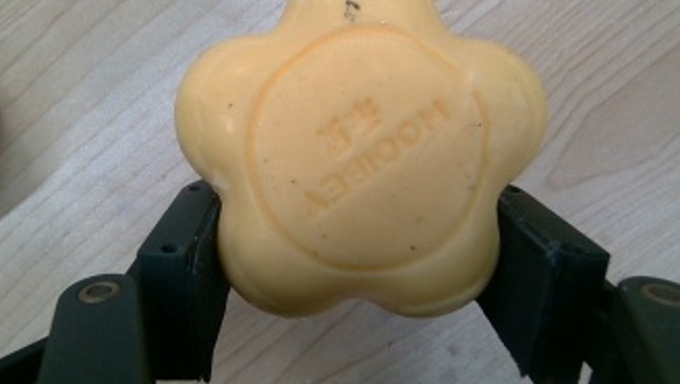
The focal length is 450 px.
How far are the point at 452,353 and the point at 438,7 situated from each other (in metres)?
0.100

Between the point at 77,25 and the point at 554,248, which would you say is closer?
the point at 554,248

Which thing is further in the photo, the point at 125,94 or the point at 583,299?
the point at 125,94

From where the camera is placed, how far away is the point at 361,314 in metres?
0.133

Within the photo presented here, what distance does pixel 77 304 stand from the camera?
6.0 cm

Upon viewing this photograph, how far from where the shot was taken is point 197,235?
70 millimetres

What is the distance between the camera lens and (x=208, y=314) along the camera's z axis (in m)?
0.073

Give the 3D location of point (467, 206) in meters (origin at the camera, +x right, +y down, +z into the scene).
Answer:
(0.018, 0.002, 0.065)

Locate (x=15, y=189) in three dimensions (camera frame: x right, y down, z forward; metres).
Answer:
(-0.095, -0.001, 0.123)

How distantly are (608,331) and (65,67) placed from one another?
14.0 cm

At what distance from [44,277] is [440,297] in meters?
0.118

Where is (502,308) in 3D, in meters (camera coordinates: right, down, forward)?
(0.028, 0.020, 0.079)

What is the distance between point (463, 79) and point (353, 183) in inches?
0.81

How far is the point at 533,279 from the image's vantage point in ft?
0.234

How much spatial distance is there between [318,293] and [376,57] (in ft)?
0.110

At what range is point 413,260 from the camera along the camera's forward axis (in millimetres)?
65

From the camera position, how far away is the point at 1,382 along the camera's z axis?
5.8 centimetres

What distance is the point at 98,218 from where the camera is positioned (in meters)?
0.125

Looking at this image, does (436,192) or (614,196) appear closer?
(436,192)

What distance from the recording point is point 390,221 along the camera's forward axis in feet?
0.206

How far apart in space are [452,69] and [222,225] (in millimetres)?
39
